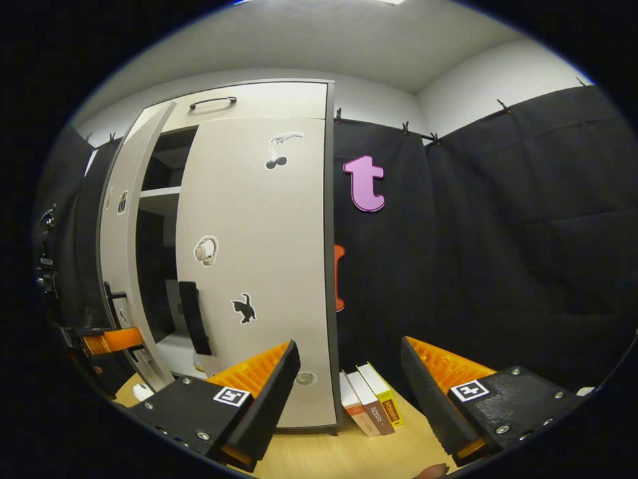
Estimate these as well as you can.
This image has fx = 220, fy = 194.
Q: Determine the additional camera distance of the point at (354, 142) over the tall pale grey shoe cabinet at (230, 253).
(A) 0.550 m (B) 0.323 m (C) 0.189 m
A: A
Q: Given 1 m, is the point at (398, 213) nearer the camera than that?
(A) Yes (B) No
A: A
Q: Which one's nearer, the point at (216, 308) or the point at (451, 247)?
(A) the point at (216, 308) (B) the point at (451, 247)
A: A
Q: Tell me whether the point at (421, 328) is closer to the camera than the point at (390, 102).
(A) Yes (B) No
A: A
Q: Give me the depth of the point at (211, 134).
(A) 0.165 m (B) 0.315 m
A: B
